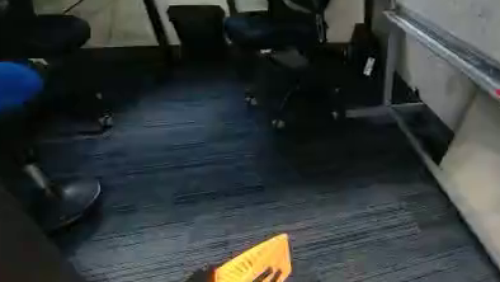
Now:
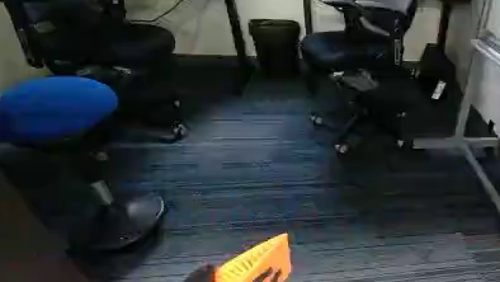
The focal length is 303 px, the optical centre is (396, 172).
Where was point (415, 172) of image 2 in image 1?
[350, 138]
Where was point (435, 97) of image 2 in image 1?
[367, 73]
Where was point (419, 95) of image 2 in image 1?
[350, 71]
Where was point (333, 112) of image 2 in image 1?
[265, 91]
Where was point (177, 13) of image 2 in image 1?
[88, 3]
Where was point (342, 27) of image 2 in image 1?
[265, 7]
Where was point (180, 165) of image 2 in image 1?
[112, 152]
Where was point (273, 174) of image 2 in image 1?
[212, 152]
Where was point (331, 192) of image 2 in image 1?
[272, 162]
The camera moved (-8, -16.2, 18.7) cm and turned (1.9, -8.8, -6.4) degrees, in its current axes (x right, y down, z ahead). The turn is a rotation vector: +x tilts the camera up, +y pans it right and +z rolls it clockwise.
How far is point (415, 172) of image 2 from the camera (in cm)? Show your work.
Match in image 1: (350, 138)
Lens distortion: small
Corrected for the turn = (350, 138) rotated by (-1.9, 8.8, 6.4) degrees = (400, 146)
Shift in y = 146 - 172 = -26 px
Pixels from centre = 146 - 172 = -26 px
Depth = (focal length * move down - pixels from centre * move ahead) / shift = (303 * (-16.2) - (-26) * 18.7) / (-26) = (-4908.6 - (-486.2)) / (-26) = -4422.4 / (-26) = 170.1 cm
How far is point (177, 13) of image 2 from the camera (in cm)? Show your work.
Match in image 1: (88, 3)
Lens distortion: too large to triangulate
Depth ~ 240.0 cm
